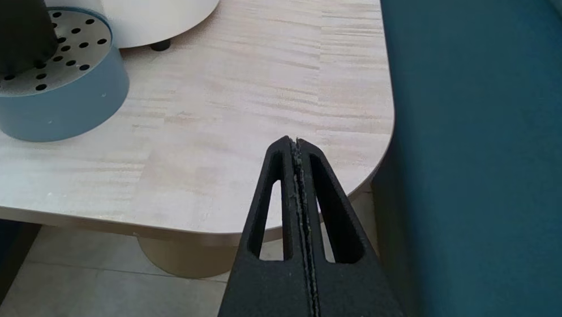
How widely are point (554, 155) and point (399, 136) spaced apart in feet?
0.921

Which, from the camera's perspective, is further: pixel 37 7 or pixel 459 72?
pixel 459 72

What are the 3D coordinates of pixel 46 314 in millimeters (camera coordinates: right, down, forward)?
(-547, 362, 800)

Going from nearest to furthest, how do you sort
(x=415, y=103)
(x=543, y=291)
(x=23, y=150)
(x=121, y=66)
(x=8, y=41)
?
1. (x=8, y=41)
2. (x=23, y=150)
3. (x=121, y=66)
4. (x=543, y=291)
5. (x=415, y=103)

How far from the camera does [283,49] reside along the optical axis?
0.378 metres

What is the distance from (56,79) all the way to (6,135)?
0.075 meters

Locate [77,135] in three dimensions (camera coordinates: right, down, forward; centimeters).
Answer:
(-16.7, -1.9, 28.7)

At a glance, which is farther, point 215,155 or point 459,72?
point 459,72

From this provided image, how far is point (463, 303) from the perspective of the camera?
1.767 feet

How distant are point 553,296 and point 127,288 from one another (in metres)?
0.829

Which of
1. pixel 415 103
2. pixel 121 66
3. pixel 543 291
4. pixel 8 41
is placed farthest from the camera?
pixel 415 103

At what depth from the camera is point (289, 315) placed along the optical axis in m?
0.069

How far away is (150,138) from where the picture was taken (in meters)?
0.292

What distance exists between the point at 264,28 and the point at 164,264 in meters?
0.675

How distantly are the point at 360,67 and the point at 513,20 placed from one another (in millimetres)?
853

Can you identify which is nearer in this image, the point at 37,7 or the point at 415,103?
the point at 37,7

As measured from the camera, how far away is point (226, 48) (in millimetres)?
374

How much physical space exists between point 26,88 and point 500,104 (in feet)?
2.770

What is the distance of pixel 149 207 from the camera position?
24.8 cm

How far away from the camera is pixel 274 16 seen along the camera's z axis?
417 millimetres

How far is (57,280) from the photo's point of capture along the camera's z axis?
84.7 cm

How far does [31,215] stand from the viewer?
0.245m

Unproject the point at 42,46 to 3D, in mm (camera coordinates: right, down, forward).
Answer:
(-182, -86, 267)
